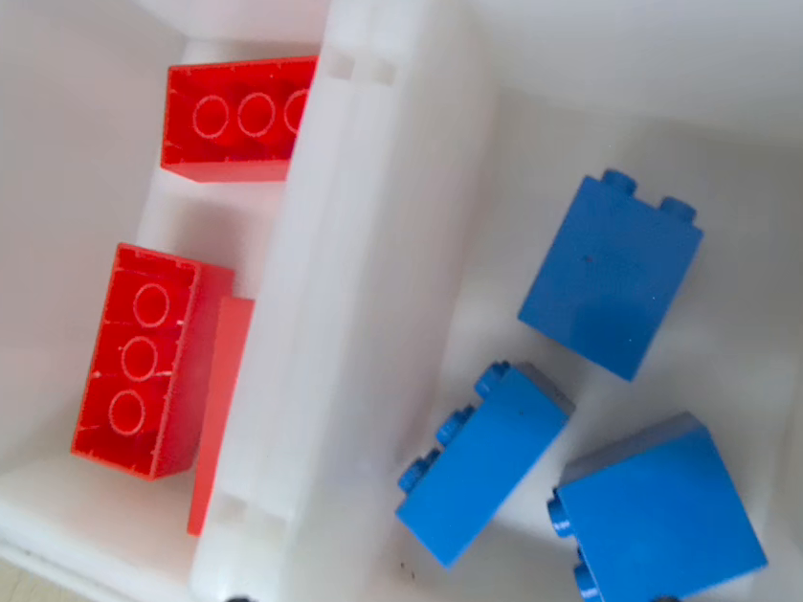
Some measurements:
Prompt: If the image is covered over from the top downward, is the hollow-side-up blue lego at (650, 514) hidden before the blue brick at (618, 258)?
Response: no

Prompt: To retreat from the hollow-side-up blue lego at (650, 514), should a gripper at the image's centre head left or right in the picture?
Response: left

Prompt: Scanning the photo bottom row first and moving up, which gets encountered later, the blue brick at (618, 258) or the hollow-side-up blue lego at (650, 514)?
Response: the blue brick

